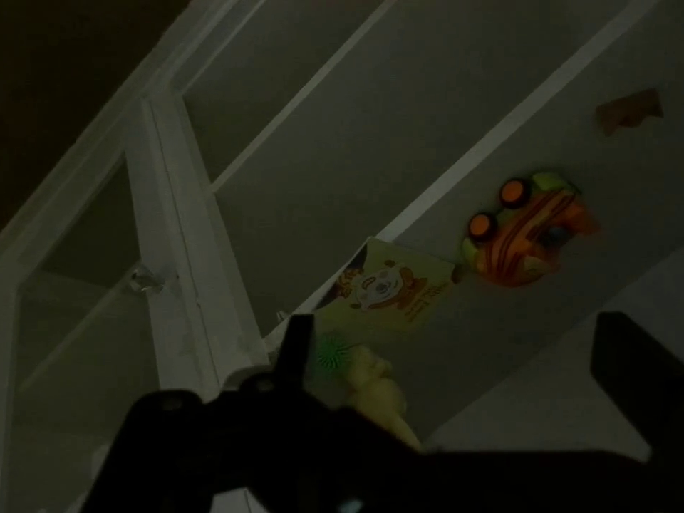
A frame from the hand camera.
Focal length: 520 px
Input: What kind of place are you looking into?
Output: A dimly lit white cabinet with shelves and glass-paned doors.
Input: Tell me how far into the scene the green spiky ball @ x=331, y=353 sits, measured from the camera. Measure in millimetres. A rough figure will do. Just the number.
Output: 541
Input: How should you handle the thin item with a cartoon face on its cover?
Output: Grip it gently by an edge, without bending it.
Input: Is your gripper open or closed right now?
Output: It is open.
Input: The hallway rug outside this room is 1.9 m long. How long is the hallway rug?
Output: 1.9 m
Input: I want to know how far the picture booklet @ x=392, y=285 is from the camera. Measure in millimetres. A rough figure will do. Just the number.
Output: 522
